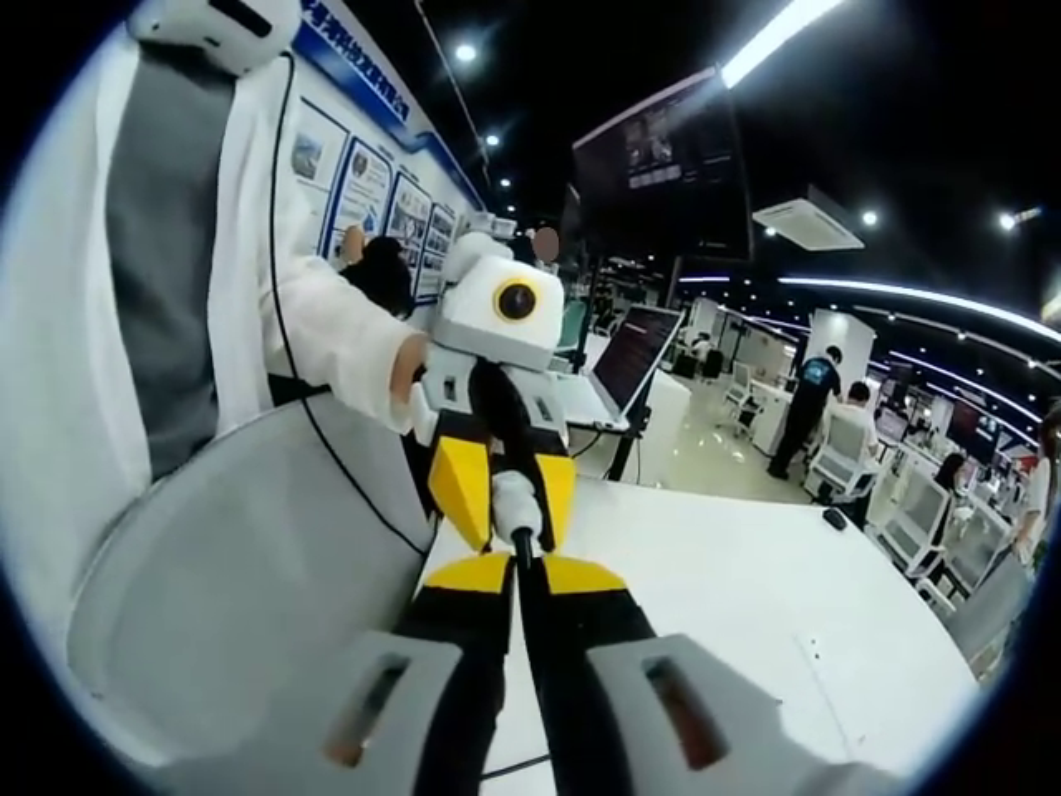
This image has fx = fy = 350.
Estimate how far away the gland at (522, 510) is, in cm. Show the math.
Real size ≈ 2.0 cm
Endpoints: (493, 510), (541, 510)
Apparent size = 541 - 493 = 48 px
Depth = focal length × real size / apparent size = 350 × 2.0 / 48 = 14.6 cm
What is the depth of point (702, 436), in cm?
375.5
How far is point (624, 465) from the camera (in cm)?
85.7
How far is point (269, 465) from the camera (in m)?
0.235
